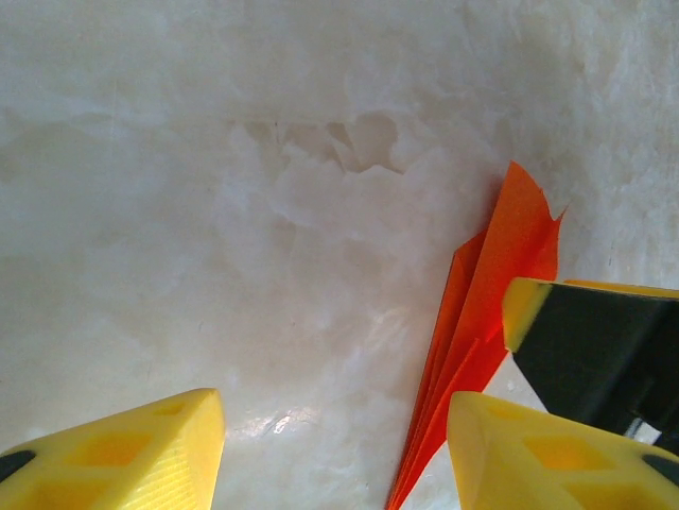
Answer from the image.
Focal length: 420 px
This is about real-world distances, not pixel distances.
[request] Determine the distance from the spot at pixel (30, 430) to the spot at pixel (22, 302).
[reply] 3.6cm.
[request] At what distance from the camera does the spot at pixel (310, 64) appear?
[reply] 16.5cm.
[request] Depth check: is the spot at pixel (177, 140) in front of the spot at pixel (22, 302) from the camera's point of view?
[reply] No.
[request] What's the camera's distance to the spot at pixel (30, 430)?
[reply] 11.5cm.
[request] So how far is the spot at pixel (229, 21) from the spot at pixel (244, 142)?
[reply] 4.2cm.
